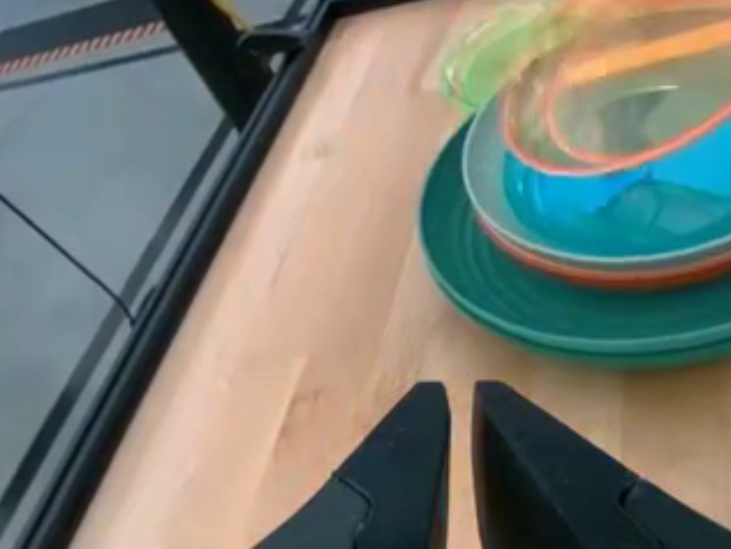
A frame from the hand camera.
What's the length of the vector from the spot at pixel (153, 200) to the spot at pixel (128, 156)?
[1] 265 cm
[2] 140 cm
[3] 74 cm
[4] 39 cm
4
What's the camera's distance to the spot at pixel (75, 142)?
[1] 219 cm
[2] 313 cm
2
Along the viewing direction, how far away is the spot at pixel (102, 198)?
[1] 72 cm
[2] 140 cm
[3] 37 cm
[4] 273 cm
4
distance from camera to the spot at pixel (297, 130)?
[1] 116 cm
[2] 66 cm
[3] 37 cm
2
